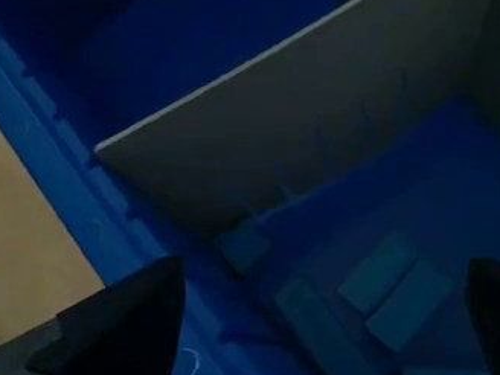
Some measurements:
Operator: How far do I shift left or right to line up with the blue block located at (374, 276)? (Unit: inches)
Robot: Right: 2.3 in.
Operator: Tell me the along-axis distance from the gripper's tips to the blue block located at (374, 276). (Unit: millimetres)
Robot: 218 mm.
